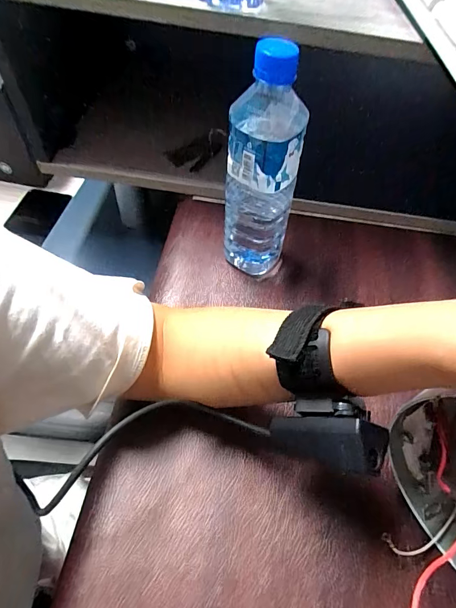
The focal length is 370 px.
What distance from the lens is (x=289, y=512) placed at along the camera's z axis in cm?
28.8

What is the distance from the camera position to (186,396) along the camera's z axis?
0.897 feet

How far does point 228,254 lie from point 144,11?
0.232 m

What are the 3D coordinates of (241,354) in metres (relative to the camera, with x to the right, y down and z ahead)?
(0.009, 0.033, 0.239)

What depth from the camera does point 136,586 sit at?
0.854 feet

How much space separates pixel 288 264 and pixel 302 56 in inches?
8.06

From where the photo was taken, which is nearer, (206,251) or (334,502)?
(334,502)

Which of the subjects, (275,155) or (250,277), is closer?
(275,155)

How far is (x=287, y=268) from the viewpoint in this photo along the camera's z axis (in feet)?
1.485

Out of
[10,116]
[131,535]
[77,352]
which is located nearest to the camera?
[77,352]

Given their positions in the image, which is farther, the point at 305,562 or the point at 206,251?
the point at 206,251

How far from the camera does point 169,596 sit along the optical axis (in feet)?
0.843

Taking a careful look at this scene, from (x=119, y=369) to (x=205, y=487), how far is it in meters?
0.125

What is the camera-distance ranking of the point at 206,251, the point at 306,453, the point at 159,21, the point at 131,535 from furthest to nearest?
1. the point at 206,251
2. the point at 159,21
3. the point at 306,453
4. the point at 131,535

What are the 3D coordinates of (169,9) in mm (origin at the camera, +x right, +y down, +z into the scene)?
(-51, -260, 354)

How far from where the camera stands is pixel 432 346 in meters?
0.165

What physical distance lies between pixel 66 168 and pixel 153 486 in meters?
0.408

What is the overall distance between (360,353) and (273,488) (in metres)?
0.170

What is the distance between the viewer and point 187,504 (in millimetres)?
292

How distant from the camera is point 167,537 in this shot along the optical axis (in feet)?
0.914

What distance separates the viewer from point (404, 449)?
28.6 centimetres

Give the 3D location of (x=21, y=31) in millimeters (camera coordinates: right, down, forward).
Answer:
(-207, -275, 413)

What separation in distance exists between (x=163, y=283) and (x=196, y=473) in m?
0.218
